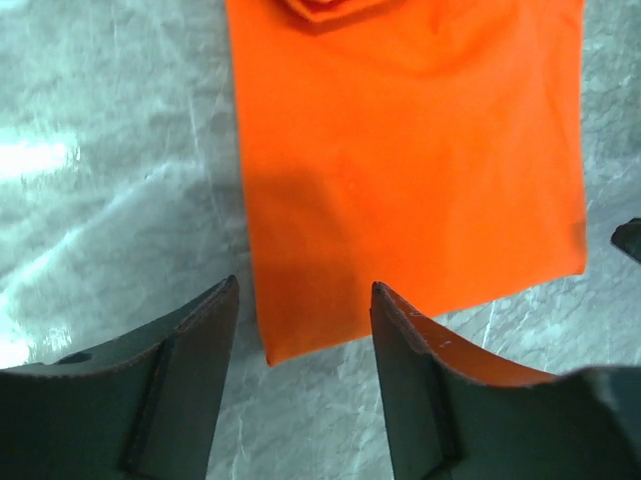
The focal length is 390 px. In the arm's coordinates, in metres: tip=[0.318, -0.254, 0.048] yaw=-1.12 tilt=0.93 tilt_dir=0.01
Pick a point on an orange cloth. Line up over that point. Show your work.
Orange cloth: at (411, 130)
Going straight down, the gripper lands at: (277, 279)
Offset right in the image ~ 0.068 m
Offset up in the image ~ 0.071 m
Image right, in the arm's axes = (cos(yaw), sin(yaw)) = (cos(-1.12), sin(-1.12)) = (0.436, -0.900)
Image up, in the arm's axes = (-sin(yaw), cos(yaw)) = (0.900, 0.436)
Move = offset right * image right + offset up * image up = 0.068 * (0.436, -0.900) + 0.071 * (0.900, 0.436) = (0.094, -0.030) m
New position = tip + move = (0.318, -0.254) + (0.094, -0.030) = (0.412, -0.284) m
Distance to move = sqrt(0.094**2 + (-0.030)**2) = 0.099 m
Lined up before moving (within 0.02 m)? 0.099 >= 0.02, so no
